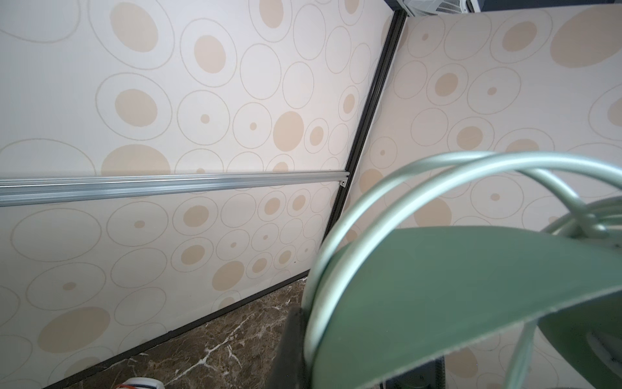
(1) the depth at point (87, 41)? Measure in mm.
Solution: Approximately 309 mm.
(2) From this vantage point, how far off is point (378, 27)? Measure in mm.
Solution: Around 659 mm.
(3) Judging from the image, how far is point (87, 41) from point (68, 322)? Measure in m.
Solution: Best guess: 0.501 m.
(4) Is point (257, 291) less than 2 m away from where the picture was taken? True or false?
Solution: True
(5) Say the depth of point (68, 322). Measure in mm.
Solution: Depth: 445 mm.
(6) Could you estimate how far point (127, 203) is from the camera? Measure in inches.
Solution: It's about 16.9 in away.
